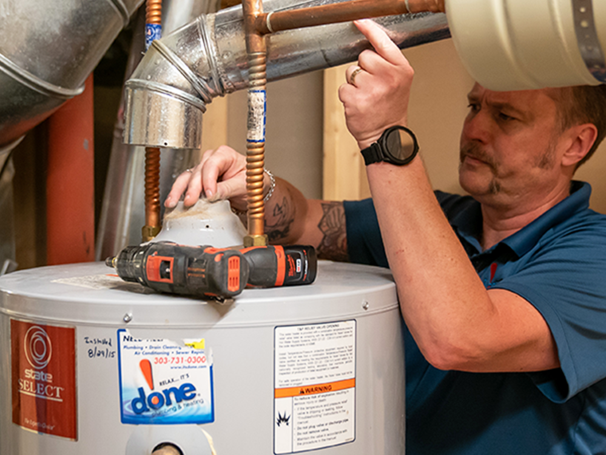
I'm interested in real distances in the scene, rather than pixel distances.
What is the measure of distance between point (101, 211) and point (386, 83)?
2.54ft

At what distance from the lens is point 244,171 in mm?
1031

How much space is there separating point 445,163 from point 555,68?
98cm

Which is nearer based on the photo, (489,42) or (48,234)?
(489,42)

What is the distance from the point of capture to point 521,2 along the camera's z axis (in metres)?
0.61

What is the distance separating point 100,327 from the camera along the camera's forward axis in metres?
0.66

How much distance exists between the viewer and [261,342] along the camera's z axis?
2.19 ft

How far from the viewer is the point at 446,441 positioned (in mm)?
1086

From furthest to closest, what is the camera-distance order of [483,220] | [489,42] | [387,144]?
[483,220] → [387,144] → [489,42]

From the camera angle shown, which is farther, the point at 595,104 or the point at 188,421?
the point at 595,104

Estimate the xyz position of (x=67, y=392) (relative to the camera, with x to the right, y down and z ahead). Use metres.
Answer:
(-0.28, 0.20, 0.68)

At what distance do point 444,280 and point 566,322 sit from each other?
225 mm

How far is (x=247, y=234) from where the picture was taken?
851 millimetres

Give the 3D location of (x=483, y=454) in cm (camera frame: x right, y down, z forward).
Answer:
(33, 42, 104)

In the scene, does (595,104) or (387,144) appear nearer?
(387,144)

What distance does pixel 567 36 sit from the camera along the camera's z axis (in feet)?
2.00

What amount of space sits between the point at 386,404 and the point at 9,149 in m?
0.85

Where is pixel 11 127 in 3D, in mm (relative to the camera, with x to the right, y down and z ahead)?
(-512, -176, 992)

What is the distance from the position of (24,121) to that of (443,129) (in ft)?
3.57

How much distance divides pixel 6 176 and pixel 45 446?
766 millimetres

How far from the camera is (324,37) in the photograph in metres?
0.87

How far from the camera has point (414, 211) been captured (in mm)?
867

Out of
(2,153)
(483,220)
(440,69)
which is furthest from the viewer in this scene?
(440,69)
